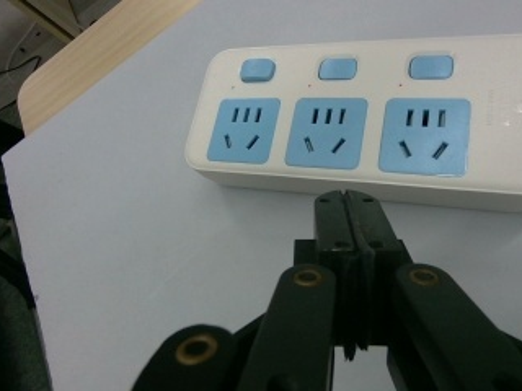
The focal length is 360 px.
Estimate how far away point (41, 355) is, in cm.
104.5
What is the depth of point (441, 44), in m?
0.154
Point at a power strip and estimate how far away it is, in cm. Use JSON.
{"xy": [420, 121], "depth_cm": 14.7}
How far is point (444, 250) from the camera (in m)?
0.159
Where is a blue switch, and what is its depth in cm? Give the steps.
Position in the image: (431, 67)
Edges: (410, 67), (452, 67)
Apparent span = 452 − 410 = 42 px
Physical span ≈ 1.8 cm
Depth = focal length × physical span / apparent span = 360 × 1.8 / 42 = 15.4 cm
